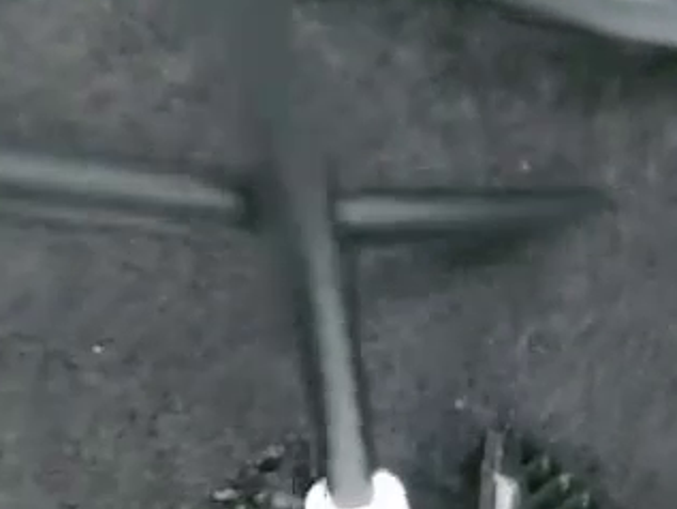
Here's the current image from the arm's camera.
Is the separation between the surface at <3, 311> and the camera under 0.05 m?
nope

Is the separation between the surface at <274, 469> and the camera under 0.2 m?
yep

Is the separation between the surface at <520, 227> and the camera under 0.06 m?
nope

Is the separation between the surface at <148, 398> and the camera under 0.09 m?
nope

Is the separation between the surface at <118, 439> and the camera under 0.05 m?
nope

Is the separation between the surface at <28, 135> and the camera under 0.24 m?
yep

